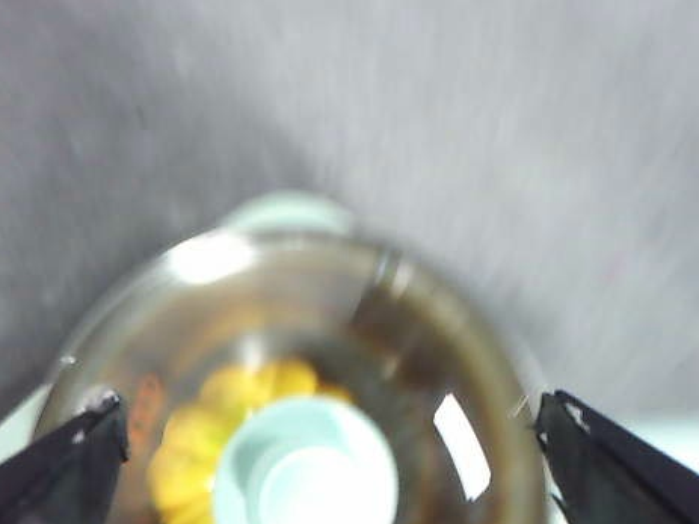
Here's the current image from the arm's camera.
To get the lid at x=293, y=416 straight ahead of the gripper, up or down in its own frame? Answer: It's down.
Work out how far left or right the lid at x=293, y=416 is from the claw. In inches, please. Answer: 0.5 in to the left, roughly.
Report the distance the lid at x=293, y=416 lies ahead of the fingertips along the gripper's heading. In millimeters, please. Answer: Still 55 mm.
